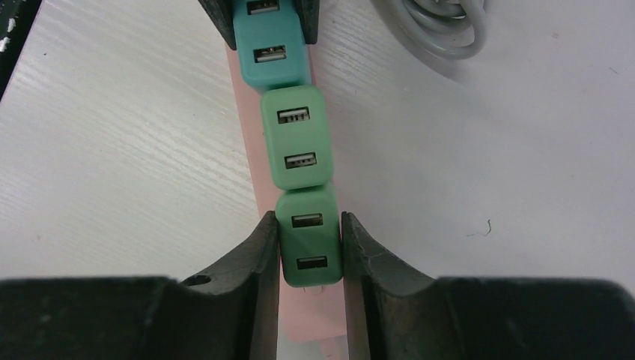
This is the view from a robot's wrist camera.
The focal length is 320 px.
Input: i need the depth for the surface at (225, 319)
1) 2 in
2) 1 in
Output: 1)
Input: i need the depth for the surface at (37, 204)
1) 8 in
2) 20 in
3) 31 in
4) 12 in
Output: 1)
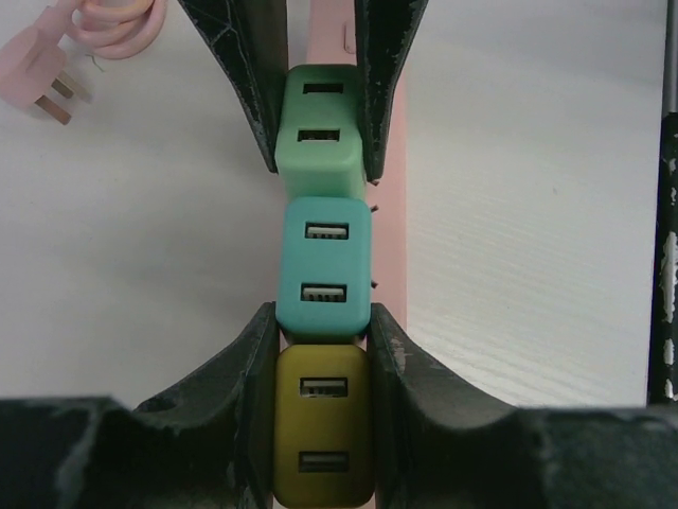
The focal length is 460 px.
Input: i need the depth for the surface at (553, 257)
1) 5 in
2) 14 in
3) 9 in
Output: 3)
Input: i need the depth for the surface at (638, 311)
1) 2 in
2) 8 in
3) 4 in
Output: 2)
